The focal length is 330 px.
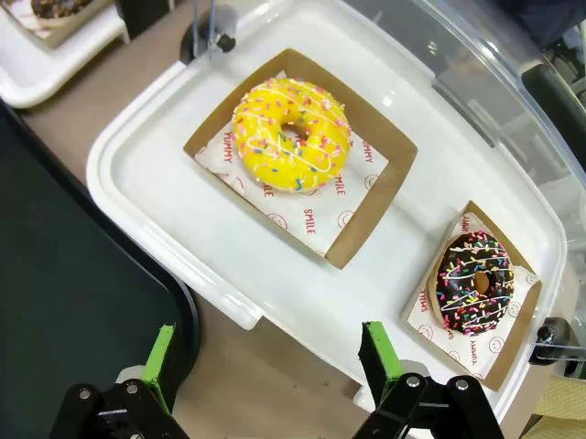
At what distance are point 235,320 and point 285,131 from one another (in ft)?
0.484

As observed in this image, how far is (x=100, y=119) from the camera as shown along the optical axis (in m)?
0.242

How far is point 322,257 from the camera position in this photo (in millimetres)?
254

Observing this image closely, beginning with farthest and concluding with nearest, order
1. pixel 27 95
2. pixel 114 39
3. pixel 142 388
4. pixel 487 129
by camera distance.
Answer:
pixel 487 129
pixel 114 39
pixel 27 95
pixel 142 388

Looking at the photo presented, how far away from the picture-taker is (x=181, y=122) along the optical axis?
250mm

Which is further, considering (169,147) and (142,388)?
(169,147)

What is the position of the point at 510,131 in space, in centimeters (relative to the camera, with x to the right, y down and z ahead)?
(23.0, -10.1, 29.0)

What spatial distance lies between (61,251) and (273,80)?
0.707 feet

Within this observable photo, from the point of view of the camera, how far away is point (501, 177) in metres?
0.321

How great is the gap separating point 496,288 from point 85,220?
35.0cm

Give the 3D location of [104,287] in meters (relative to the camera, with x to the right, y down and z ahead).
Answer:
(-0.143, 0.047, 0.221)

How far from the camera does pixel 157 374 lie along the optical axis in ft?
0.310

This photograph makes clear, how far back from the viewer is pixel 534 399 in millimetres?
296

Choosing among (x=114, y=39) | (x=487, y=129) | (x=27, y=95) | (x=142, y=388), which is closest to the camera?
(x=142, y=388)

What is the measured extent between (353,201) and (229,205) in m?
0.101

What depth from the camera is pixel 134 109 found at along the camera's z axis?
22.5 cm

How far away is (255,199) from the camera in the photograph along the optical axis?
24.8 cm

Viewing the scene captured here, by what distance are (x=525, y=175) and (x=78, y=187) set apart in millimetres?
445

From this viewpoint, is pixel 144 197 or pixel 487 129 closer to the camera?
pixel 144 197

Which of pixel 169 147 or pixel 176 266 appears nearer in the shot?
pixel 176 266

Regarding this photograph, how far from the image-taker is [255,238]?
0.818 ft

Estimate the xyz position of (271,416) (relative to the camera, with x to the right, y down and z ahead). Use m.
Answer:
(-0.018, 0.152, 0.234)

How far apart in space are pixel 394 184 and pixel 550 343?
0.780ft
